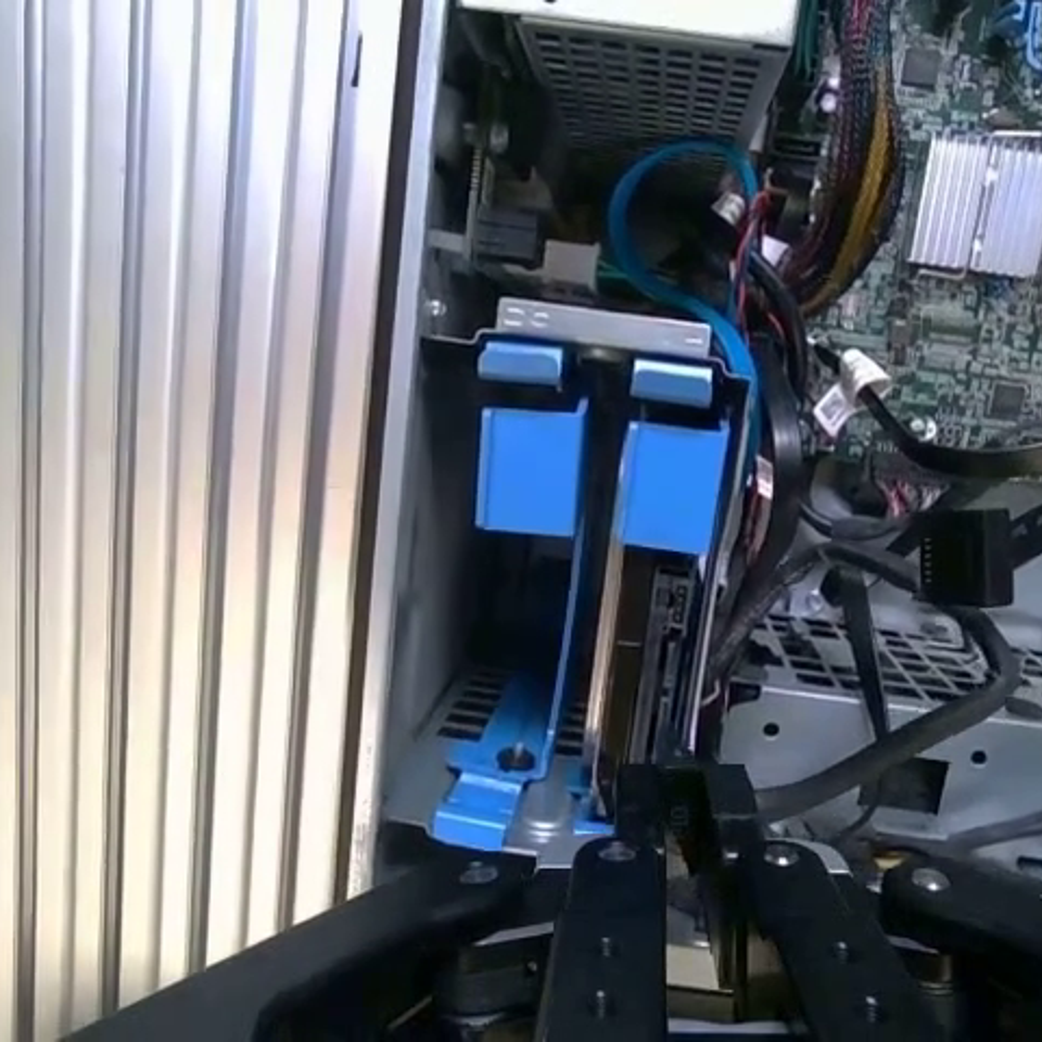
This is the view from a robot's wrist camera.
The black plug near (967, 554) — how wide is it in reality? roughly 1.3cm
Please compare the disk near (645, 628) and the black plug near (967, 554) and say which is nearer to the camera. The black plug is in front.
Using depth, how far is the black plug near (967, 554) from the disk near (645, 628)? Looks like 8.4cm.
